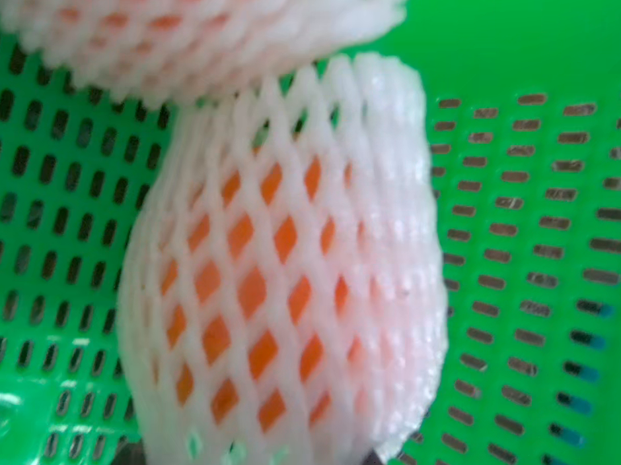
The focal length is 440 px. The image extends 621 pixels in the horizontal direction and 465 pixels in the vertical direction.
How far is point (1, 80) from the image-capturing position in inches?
3.97

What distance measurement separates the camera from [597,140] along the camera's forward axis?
0.404ft

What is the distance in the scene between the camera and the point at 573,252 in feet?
0.400

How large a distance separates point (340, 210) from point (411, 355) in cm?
2.8

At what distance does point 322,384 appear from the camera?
76mm

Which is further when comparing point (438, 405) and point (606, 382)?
point (438, 405)

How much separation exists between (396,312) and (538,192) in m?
0.069

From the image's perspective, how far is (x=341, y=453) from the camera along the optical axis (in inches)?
3.06

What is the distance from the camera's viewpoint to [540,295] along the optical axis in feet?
0.409

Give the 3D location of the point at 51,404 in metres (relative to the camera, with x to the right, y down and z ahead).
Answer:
(-0.073, 0.045, 0.117)

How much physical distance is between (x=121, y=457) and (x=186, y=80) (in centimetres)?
7.1

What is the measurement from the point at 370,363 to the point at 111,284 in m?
0.081

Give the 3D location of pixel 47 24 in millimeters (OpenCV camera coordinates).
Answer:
(-50, -37, 76)

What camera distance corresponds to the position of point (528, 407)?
0.400 feet

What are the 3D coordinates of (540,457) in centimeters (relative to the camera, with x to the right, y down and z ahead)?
(5.4, 5.0, 11.8)

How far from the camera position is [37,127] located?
107 millimetres

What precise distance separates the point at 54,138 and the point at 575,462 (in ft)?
0.486

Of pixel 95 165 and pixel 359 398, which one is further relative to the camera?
pixel 95 165

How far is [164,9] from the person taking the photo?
0.226ft

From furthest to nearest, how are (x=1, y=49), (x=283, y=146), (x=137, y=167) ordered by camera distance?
(x=137, y=167), (x=1, y=49), (x=283, y=146)

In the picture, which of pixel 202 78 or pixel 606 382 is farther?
pixel 606 382

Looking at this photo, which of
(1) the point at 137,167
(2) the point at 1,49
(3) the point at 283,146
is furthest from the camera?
(1) the point at 137,167

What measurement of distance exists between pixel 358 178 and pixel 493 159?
0.241 feet
